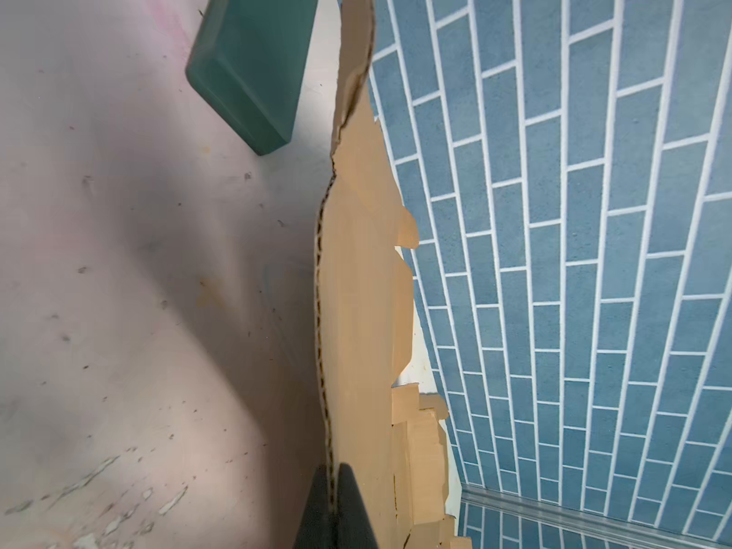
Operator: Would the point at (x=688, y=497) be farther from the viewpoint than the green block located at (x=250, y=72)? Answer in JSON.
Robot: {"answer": true}
